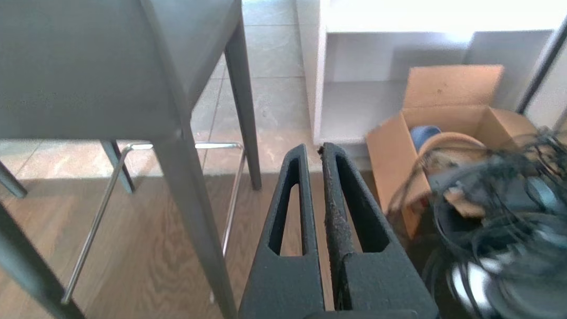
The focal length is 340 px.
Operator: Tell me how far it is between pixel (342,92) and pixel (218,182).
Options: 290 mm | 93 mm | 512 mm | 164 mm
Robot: 512 mm
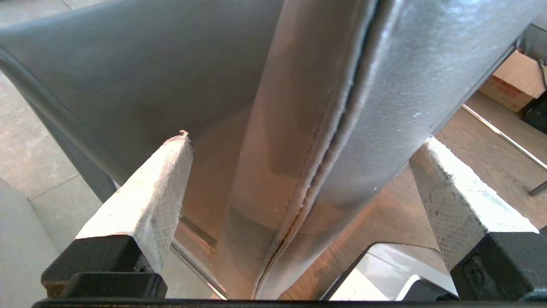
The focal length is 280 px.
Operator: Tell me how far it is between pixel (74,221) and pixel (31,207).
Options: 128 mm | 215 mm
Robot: 128 mm
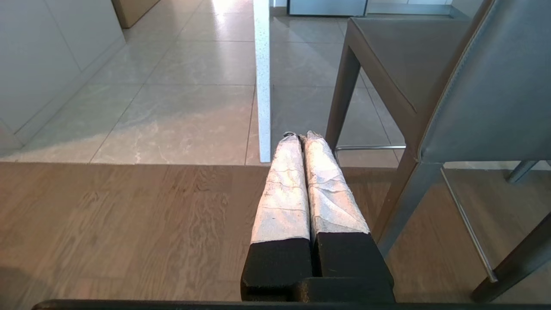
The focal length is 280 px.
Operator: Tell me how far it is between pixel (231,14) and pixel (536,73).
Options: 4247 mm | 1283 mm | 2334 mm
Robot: 2334 mm
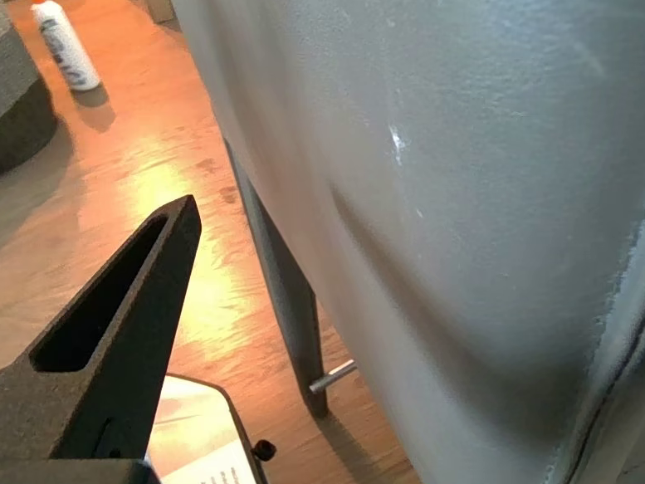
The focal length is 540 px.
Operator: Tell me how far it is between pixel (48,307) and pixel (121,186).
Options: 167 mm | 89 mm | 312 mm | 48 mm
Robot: 312 mm
